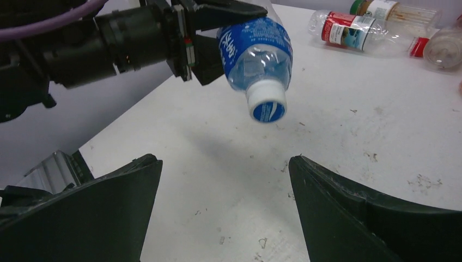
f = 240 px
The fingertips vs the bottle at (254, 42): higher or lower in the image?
Lower.
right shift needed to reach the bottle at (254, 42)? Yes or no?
Yes.
